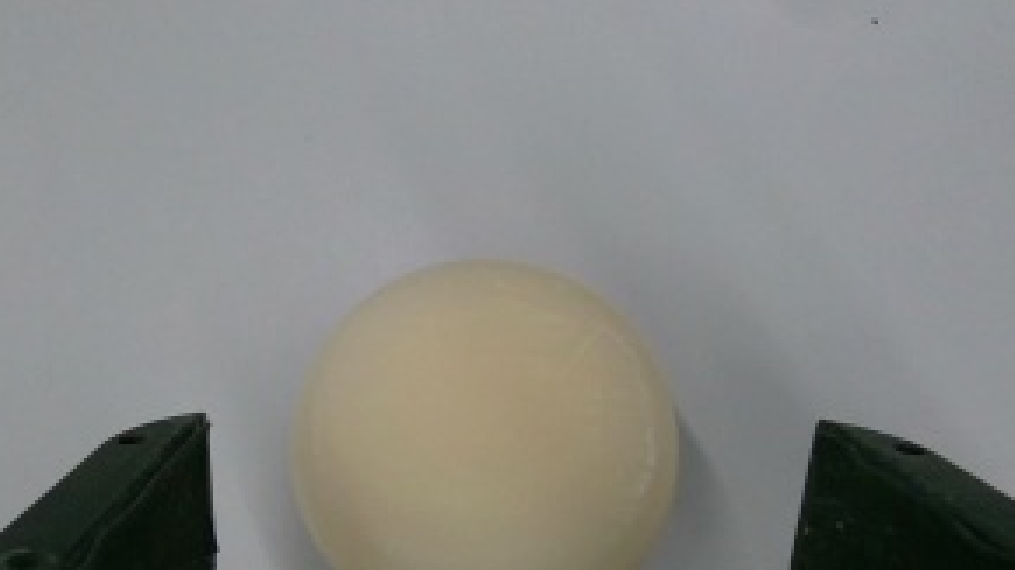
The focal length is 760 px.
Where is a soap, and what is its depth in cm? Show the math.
Position in the image: (484, 442)
Endpoints: (295, 426), (677, 474)
Span in the image = sqrt((677 - 295)^2 + (474 - 426)^2) = 385 px
True span ≈ 6.5 cm
Distance from the camera = focal length * true span / span in the image = 760 * 6.5 / 385 = 12.8 cm
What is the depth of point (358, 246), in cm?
17.4
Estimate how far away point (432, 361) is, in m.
0.131
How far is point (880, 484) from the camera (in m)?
0.078
